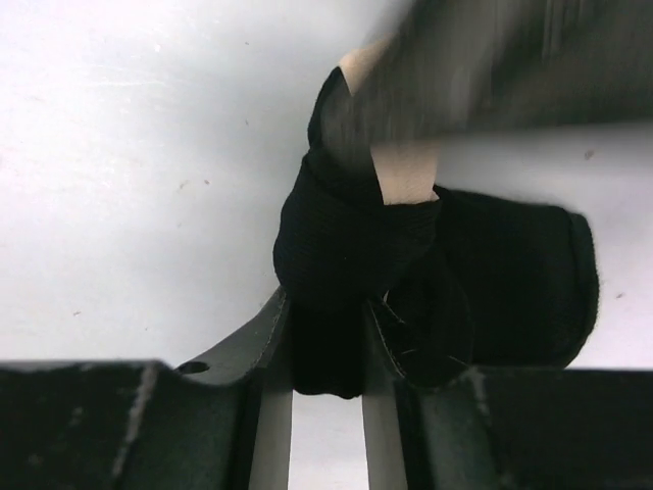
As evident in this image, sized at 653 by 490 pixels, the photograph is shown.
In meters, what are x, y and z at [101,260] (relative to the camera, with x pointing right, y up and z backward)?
(-0.079, -0.005, -0.137)

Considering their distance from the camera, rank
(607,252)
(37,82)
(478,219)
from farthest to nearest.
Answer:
(607,252)
(478,219)
(37,82)

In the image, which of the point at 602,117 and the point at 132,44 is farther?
the point at 132,44

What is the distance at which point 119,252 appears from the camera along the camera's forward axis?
0.451ft

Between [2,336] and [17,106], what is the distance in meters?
0.08

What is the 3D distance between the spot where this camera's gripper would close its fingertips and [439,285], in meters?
0.04

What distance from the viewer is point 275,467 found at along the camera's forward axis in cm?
8.7

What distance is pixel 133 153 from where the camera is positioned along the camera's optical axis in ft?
0.42

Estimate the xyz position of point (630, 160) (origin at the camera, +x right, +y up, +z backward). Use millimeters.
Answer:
(137, 40, -181)

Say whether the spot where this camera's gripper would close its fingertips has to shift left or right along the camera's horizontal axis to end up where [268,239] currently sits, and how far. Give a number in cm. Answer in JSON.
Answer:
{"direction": "left", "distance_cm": 2.2}

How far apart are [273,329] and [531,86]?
0.08 m

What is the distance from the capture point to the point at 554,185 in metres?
0.17

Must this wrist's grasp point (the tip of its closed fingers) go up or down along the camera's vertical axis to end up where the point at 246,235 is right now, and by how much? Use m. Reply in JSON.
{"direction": "up", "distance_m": 0.021}

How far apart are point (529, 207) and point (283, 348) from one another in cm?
13.0

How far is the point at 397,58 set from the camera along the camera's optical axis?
82 millimetres

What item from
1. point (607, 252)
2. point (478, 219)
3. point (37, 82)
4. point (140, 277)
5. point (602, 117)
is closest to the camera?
point (602, 117)

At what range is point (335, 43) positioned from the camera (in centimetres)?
13.0

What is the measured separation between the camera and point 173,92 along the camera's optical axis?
0.404ft

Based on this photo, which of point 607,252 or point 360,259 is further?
point 607,252

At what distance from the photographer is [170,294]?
14.8 cm

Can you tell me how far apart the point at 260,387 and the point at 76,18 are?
0.11m

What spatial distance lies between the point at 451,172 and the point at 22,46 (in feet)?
0.47

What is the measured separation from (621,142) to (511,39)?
0.470 feet

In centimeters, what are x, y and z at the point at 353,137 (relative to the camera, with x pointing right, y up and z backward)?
(0.5, 2.7, -9.6)

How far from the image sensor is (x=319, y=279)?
0.406 ft

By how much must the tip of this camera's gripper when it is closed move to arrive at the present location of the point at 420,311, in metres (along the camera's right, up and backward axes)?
(0.036, -0.008, -0.004)

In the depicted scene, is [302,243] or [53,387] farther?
[302,243]
